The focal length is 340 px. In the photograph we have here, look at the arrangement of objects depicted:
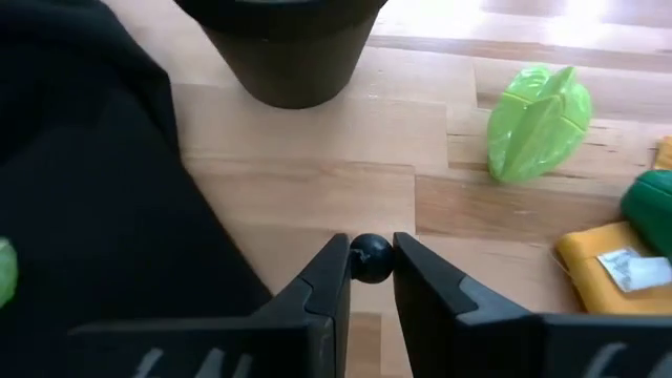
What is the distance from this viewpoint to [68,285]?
16.8cm

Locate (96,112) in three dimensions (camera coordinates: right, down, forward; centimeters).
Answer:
(-14.1, -4.4, 19.2)

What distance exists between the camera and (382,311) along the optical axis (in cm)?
18.3

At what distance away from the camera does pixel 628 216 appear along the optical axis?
0.200 meters

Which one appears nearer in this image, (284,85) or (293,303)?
(293,303)

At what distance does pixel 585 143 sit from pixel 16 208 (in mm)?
339

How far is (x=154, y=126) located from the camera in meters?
0.194

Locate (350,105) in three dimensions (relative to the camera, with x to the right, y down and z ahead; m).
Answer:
(0.005, -0.056, 0.225)

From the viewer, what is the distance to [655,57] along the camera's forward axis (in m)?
0.257

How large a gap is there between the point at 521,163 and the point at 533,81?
0.051 meters

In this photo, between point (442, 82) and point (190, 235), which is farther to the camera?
point (442, 82)

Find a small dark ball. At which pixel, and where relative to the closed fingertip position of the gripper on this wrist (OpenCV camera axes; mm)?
[370,259], offset (-2, 2, -7)

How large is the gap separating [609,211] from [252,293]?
0.720ft

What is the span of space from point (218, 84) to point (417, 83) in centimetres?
13.4

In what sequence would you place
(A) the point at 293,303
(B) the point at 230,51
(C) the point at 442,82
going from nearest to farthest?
(A) the point at 293,303, (B) the point at 230,51, (C) the point at 442,82

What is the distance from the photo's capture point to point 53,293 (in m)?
0.167

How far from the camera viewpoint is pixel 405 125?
0.731 feet

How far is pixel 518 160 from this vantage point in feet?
0.617
